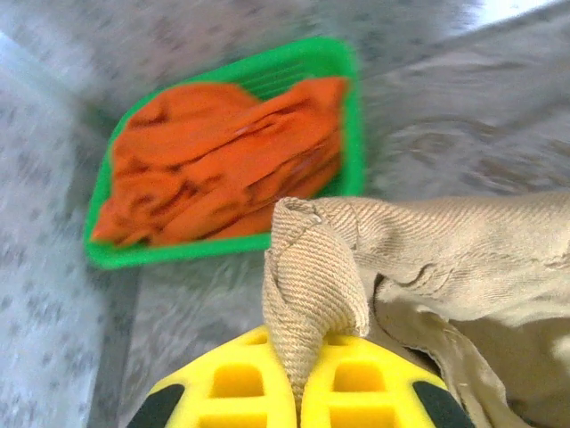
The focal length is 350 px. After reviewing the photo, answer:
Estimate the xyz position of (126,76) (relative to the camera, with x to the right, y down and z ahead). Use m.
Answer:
(-0.235, -0.200, 0.501)

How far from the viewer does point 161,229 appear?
0.454 m

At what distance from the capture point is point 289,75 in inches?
17.74

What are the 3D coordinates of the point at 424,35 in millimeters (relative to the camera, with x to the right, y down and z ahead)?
(175, -232, 449)

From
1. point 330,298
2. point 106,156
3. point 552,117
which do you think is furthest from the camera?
point 106,156

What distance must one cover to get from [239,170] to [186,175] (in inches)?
3.85

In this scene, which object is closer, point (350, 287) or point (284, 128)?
point (350, 287)

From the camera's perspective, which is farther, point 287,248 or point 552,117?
point 552,117

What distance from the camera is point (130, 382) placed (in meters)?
0.458

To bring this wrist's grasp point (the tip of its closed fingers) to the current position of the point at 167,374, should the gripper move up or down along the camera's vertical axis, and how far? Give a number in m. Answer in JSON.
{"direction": "down", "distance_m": 0.168}

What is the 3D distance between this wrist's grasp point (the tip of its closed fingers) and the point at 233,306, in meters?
0.361

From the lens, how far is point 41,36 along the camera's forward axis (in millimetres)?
440

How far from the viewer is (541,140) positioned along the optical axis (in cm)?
36.1

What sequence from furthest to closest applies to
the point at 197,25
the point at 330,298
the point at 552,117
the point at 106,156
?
the point at 106,156, the point at 197,25, the point at 552,117, the point at 330,298

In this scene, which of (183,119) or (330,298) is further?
(183,119)

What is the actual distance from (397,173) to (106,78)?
0.431 meters

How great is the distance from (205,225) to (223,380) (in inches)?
14.79

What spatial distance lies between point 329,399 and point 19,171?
53.3 centimetres

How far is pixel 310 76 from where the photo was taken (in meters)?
0.441

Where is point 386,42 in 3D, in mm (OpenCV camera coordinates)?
(129, -228, 459)

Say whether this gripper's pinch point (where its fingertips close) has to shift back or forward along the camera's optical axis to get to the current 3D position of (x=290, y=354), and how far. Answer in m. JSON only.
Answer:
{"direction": "back", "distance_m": 0.022}

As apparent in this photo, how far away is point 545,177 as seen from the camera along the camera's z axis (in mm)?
345

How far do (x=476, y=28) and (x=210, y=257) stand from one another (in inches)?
18.04

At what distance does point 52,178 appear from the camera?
1.588ft

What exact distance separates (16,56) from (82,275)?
303 millimetres

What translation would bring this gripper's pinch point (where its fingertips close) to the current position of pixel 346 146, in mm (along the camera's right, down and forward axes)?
(55, -102, 253)

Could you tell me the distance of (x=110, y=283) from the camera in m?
0.536
